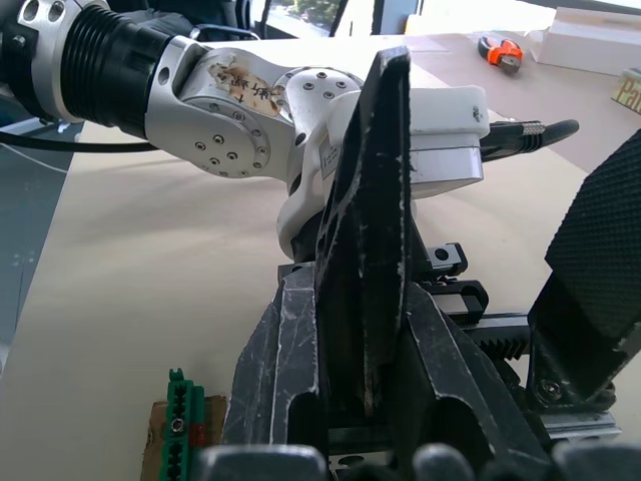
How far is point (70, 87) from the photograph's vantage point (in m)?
0.19

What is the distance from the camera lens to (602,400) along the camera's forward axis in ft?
0.31

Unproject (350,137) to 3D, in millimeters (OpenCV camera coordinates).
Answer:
(4, -17, 68)

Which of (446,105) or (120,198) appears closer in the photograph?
(446,105)

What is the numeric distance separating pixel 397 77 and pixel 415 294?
45 millimetres

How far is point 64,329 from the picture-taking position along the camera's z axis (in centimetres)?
17.8

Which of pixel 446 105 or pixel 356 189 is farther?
pixel 446 105

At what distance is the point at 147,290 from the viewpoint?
0.653ft

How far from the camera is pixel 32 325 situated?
0.18m

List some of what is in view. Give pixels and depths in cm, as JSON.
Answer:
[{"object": "small green-topped block", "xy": [181, 440], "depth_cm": 13.1}]

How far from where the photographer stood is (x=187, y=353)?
17.2cm

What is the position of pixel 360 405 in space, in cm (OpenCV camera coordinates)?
(0.7, 3.3, 7.8)

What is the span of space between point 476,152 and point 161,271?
16.9 cm

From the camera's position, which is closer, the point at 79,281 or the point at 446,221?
the point at 79,281

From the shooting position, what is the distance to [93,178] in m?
0.27

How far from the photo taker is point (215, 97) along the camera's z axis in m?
0.19

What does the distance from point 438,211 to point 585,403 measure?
0.18 meters

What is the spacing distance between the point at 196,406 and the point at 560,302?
12.4cm
